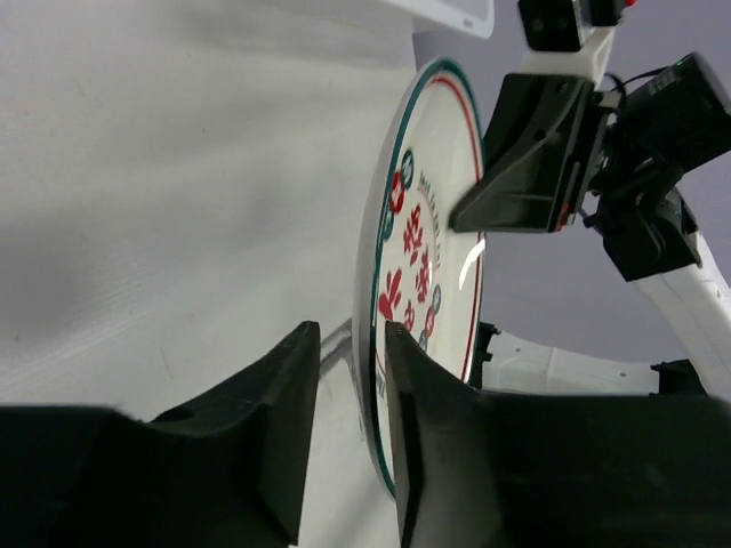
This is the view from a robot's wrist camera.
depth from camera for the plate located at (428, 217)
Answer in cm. ~24.0 cm
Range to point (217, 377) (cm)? ~42.3 cm
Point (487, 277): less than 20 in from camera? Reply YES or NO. NO
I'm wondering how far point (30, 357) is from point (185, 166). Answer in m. ~0.186 m
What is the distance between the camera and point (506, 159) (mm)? ~280 mm
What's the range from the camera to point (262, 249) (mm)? ~462 mm
